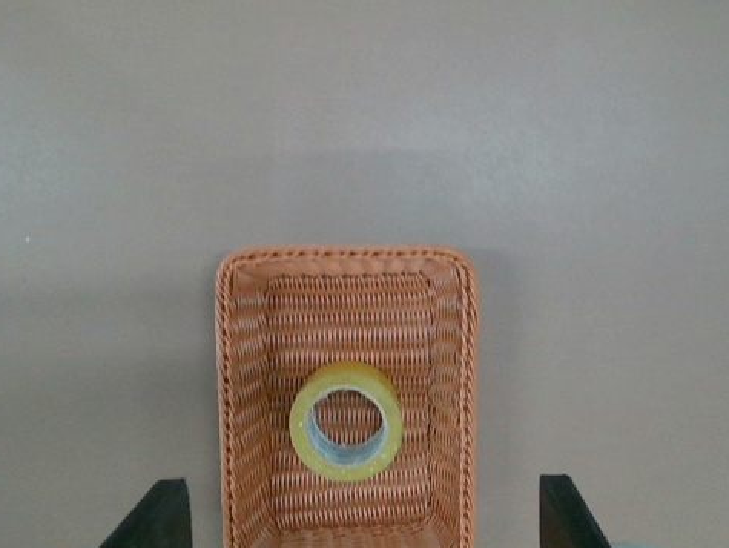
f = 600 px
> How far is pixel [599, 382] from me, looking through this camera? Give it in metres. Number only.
0.618
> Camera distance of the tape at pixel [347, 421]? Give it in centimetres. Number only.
63.1
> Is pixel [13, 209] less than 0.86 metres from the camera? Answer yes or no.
yes
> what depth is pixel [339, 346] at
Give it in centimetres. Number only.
62.3
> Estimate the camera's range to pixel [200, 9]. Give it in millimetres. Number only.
597
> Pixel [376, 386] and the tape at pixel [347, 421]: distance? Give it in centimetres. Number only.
7.2
